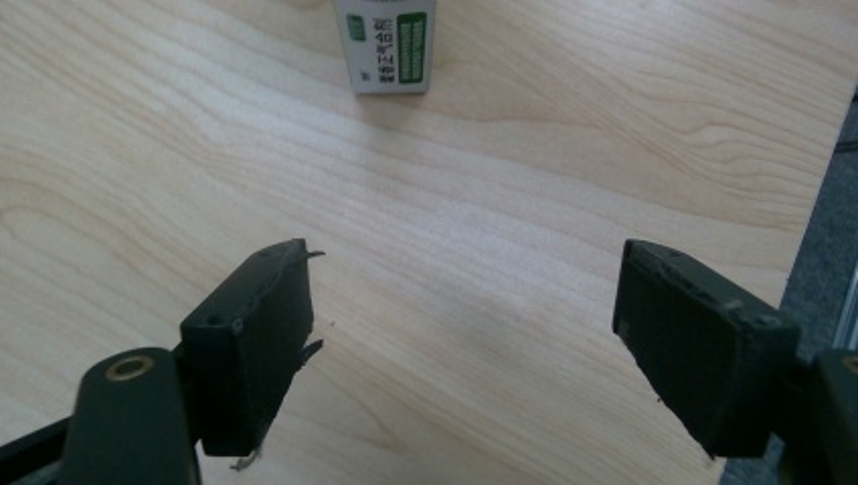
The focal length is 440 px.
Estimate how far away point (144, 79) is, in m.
0.16
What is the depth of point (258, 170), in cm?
15.5
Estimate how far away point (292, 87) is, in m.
0.16
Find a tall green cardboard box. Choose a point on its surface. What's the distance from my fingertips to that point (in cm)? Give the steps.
Where the fingertips would meet: pixel (463, 267), depth ≈ 11.2 cm
Tall green cardboard box: pixel (385, 25), depth ≈ 12.5 cm
Forward = object depth - fingertip depth = 12.5 - 11.2 = 1.3 cm
Right of the fingertips ≈ -2.1 cm
Down from the fingertips ≈ -6.9 cm
Straight-line distance = √(forward² + right² + down²) = √(1.3² + (-2.1)² + (-6.9)²) = 7.3 cm
